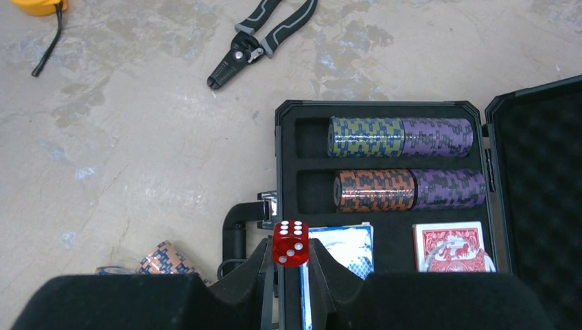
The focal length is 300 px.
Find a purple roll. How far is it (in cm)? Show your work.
Pixel: (437, 137)
Edges: (404, 136), (473, 137)
Size in the image = √((473 − 404)² + (137 − 136)²) = 69 px
Actual size ≈ 6.8 cm
Depth = focal length × actual size / size in the image = 300 × 6.8 / 69 = 29.6 cm
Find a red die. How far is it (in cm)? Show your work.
Pixel: (292, 230)
Edges: (290, 221), (290, 266)
Size in the image = 266 − 221 = 45 px
Actual size ≈ 2.3 cm
Depth = focal length × actual size / size in the image = 300 × 2.3 / 45 = 15.3 cm
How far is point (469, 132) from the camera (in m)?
0.281
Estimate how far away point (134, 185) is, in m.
0.319
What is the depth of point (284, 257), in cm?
14.2
